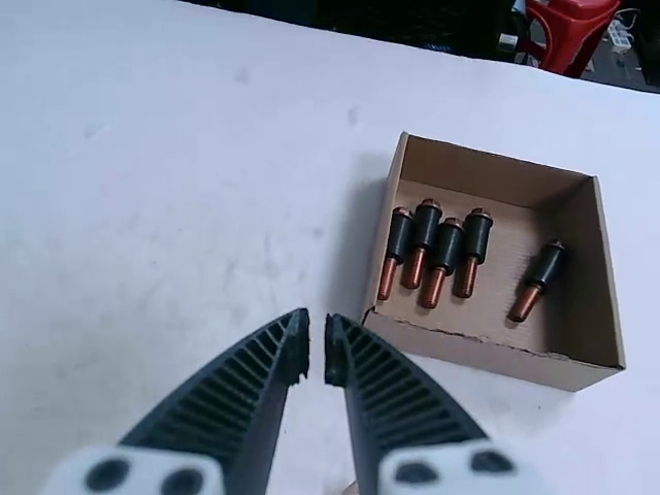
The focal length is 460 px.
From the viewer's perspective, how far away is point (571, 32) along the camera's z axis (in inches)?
42.90

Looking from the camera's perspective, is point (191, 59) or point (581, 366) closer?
point (581, 366)

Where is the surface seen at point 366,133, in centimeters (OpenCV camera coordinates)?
(2.3, -10.1, 41.0)

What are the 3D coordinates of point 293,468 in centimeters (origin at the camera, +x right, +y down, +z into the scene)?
(-2.7, 12.5, 26.5)

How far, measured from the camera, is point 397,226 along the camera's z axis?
340 millimetres

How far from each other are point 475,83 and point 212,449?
0.454 metres

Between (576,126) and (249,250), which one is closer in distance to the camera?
(249,250)

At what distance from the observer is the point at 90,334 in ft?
0.970

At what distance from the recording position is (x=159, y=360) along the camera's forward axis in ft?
0.955

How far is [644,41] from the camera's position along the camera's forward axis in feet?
5.293

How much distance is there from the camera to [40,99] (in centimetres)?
40.0

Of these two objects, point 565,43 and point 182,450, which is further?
point 565,43

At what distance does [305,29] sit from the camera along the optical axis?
18.93 inches

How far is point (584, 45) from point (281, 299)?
1244 mm

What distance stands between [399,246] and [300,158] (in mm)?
119

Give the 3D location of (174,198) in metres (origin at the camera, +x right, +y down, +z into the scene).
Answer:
(-0.127, -0.038, 0.356)

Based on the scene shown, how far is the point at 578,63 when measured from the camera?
1253 mm

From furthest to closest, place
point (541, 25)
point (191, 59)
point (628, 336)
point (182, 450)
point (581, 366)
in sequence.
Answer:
point (541, 25), point (191, 59), point (628, 336), point (581, 366), point (182, 450)

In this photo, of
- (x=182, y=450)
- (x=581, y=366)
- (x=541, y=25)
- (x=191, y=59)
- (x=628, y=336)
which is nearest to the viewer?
(x=182, y=450)

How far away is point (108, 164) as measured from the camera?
0.368m

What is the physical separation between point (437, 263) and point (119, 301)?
21.8cm

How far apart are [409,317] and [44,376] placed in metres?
0.231

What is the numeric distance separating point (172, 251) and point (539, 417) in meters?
0.269
